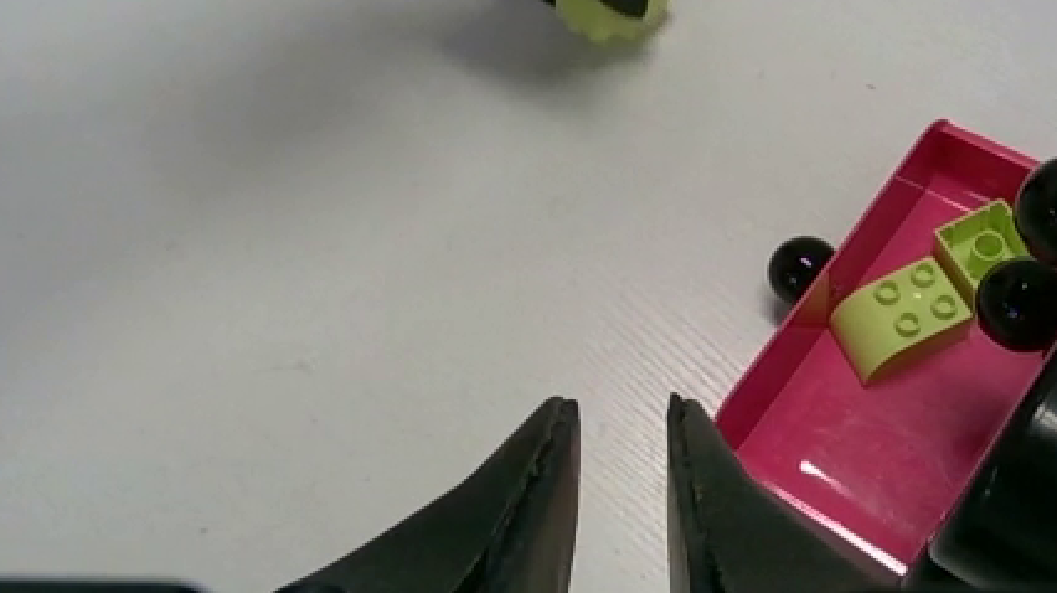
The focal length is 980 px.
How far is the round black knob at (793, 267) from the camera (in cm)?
39.8
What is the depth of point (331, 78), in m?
0.499
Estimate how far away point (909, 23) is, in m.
0.473
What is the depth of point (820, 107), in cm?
45.9
